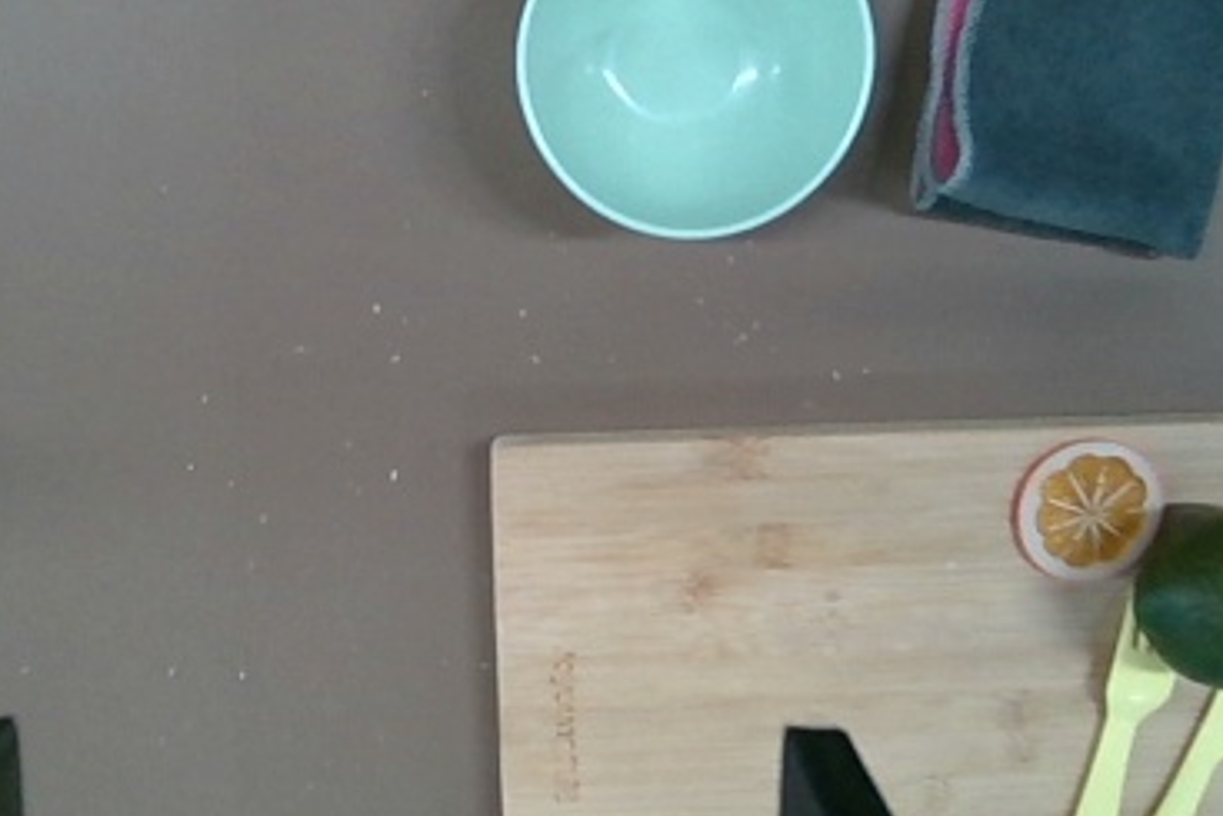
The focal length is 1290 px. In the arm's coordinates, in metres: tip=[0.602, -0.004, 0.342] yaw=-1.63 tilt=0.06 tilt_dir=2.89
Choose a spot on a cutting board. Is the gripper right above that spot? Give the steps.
Cutting board: at (708, 591)
Going straight down, the gripper lands at: (470, 291)
Error right in the picture: about 0.092 m
Error up in the picture: about -0.120 m
Picture right, in the arm's axes = (cos(yaw), sin(yaw)) = (cos(-1.63), sin(-1.63)) = (-0.059, -0.998)
Picture up, in the arm's axes = (-sin(yaw), cos(yaw)) = (0.998, -0.059)
Move = error right * picture right + error up * picture up = 0.092 * (-0.059, -0.998) + (-0.120) * (0.998, -0.059) = (-0.125, -0.085) m
Target = tip + move = (0.602, -0.004) + (-0.125, -0.085) = (0.477, -0.089) m
Distance to move = sqrt((-0.125)^2 + (-0.085)^2) = 0.151 m
Lined up (within 0.02 m)? 0.151 >= 0.02, so no
